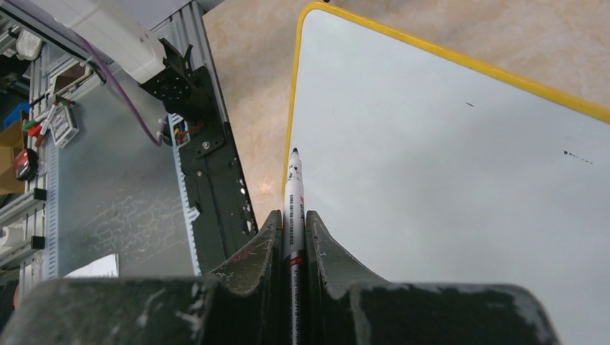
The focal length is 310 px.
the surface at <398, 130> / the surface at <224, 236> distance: 14.0 inches
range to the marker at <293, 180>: 6.2 inches
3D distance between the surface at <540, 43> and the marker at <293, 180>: 17.3 inches
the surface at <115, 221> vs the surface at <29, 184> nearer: the surface at <115, 221>
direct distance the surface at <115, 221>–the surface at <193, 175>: 8.0 inches
